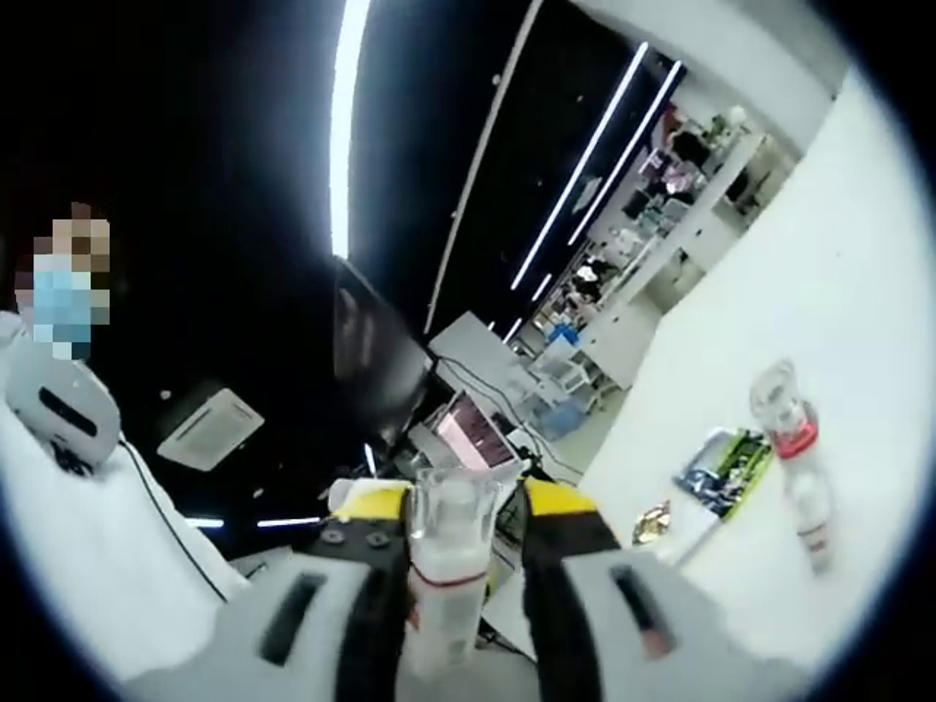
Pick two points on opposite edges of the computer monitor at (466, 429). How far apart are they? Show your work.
Actual size ~ 21.6 cm
Edge pixels: (447, 407), (498, 466)
Size in the image = sqrt((498 - 447)**2 + (466 - 407)**2) = 78 px
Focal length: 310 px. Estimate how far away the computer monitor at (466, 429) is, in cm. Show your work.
Depth = focal length * actual size / size in the image = 310 * 21.6 / 78 = 85.8 cm
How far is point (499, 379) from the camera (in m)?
4.76
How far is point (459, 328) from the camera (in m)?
5.32
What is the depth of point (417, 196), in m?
2.52
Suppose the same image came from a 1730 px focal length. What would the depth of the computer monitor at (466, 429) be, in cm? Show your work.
Depth = focal length * actual size / size in the image = 1730 * 21.6 / 78 = 479.1 cm
